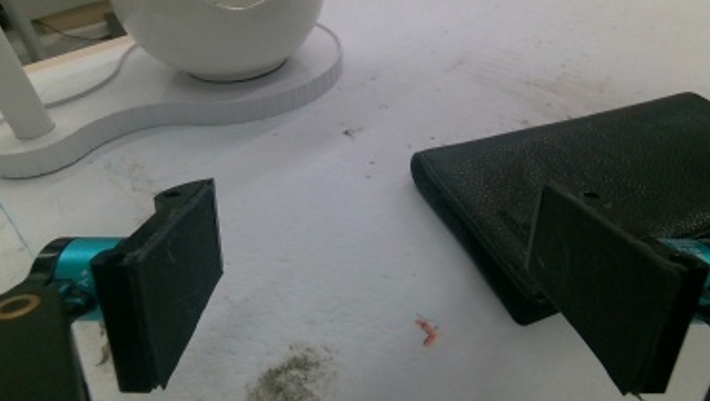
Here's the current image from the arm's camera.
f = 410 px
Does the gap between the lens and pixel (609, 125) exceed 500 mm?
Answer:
No.
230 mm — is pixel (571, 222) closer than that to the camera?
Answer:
Yes.
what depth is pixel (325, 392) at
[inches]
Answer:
Approximately 5.4 in.
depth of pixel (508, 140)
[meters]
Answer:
The depth is 0.220 m.
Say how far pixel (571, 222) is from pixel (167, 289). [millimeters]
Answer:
approx 84 mm
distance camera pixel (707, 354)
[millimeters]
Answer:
It's roughly 151 mm from the lens.
